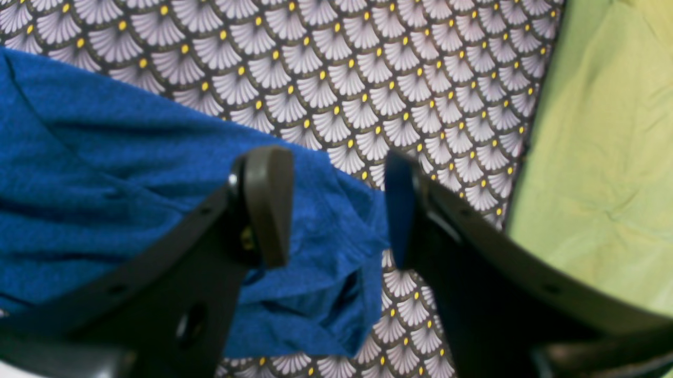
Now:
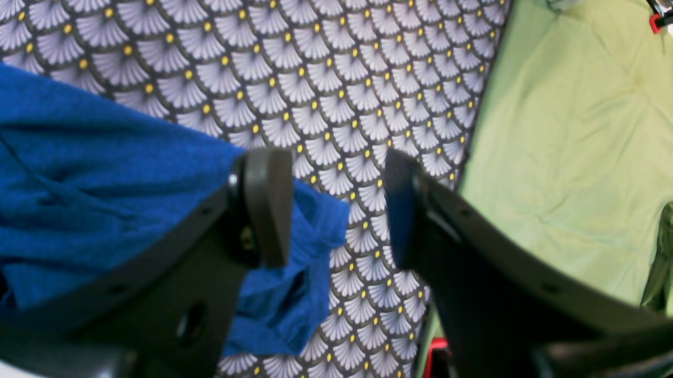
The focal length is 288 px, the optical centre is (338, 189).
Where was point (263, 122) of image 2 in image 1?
[313, 116]
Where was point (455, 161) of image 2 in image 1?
[513, 154]
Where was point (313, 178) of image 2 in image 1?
[364, 174]
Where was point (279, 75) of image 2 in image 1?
[329, 68]
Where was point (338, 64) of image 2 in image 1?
[388, 53]
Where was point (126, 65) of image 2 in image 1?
[183, 64]
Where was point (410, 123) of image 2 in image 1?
[463, 114]
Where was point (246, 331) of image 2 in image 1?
[301, 330]
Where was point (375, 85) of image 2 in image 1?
[427, 74]
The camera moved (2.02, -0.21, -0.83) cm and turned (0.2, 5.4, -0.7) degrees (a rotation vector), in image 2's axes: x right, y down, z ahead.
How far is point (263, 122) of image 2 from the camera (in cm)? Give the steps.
Same point in image 1: (313, 116)
Lens distortion: small
With the camera's turn undone = (313, 116) rotated by (-0.2, -5.4, 0.7) degrees = (286, 116)
Shift in x = 286 - 263 = 23 px
Pixels from centre = 286 - 338 = -52 px
Depth = (focal length * move right - pixels from centre * move ahead) / shift = (288 * 2.02 - (-52) * (-0.83)) / 23 = (581.76 - 43.16) / 23 = 538.6 / 23 = 23.4 cm
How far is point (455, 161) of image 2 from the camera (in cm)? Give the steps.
Same point in image 1: (513, 154)
Lens distortion: small
With the camera's turn undone = (513, 154) rotated by (-0.2, -5.4, 0.7) degrees = (478, 159)
Shift in x = 478 - 455 = 23 px
Pixels from centre = 478 - 338 = 140 px
Depth = (focal length * move right - pixels from centre * move ahead) / shift = (288 * 2.02 - 140 * (-0.83)) / 23 = (581.76 - (-116.2)) / 23 = 697.96 / 23 = 30.3 cm
